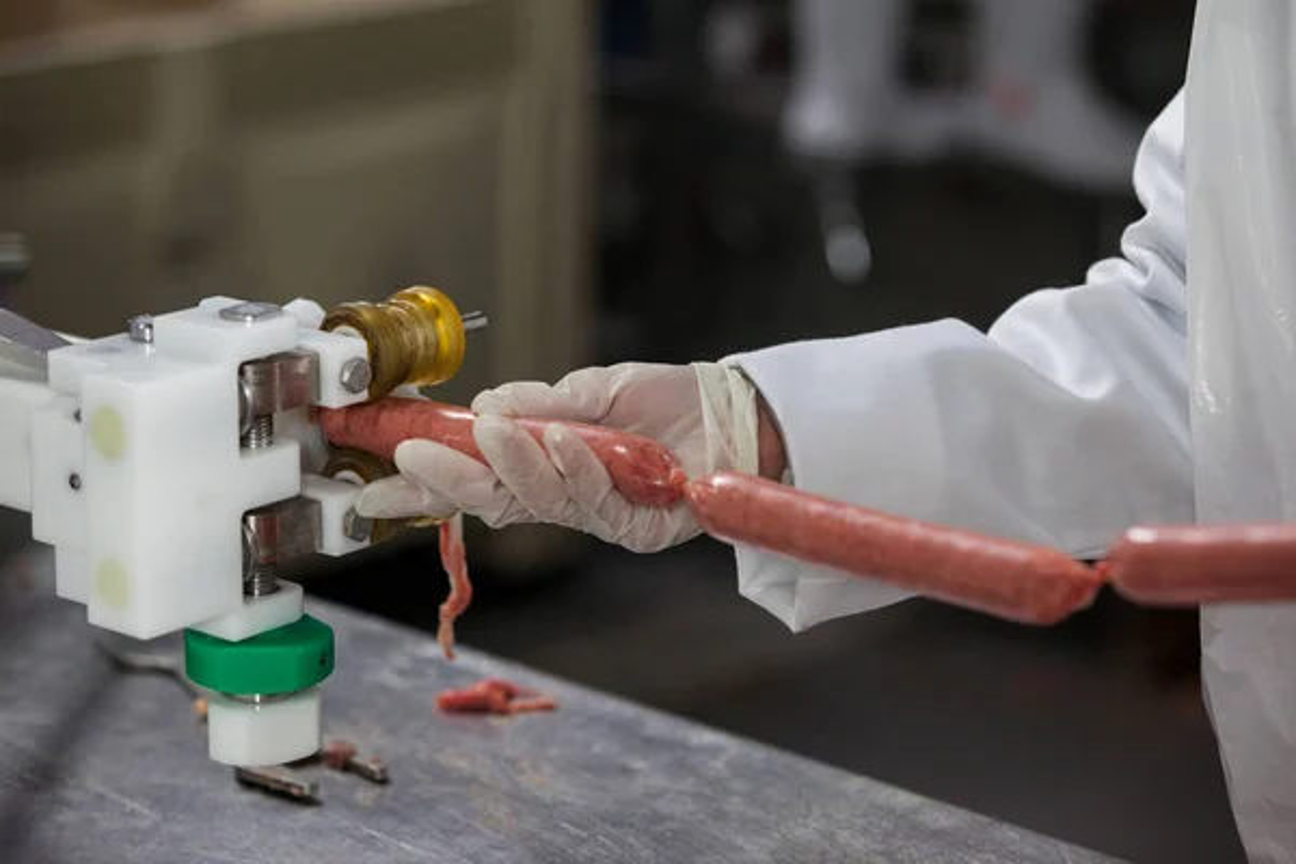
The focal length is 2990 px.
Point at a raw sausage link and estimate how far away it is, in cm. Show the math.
Position in the image: (895, 551)
Edges: (687, 495), (1089, 599)
Size in the image = √((1089 - 687)² + (599 - 495)²) = 415 px
True size ≈ 14.8 cm
Depth = focal length · true size / size in the image = 2990 · 14.8 / 415 = 106.6 cm
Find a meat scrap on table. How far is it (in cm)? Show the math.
Position in the image: (493, 700)
Edges: (437, 698), (556, 703)
Size in the image = √((556 - 437)² + (703 - 698)²) = 119 px
True size ≈ 5.8 cm
Depth = focal length · true size / size in the image = 2990 · 5.8 / 119 = 145.7 cm
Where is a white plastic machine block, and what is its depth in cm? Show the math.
Position in the image: (169, 467)
Edges: (152, 636), (191, 312)
Size in the image = √((191 - 152)² + (636 - 312)²) = 326 px
True size ≈ 12.7 cm
Depth = focal length · true size / size in the image = 2990 · 12.7 / 326 = 116.5 cm
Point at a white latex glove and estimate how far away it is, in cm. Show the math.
Position in the image: (569, 463)
Edges: (357, 502), (754, 415)
Size in the image = √((754 - 357)² + (502 - 415)²) = 406 px
True size ≈ 17.2 cm
Depth = focal length · true size / size in the image = 2990 · 17.2 / 406 = 126.7 cm
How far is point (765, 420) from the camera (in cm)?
130.9
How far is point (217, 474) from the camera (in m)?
1.173
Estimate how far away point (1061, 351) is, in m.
1.394
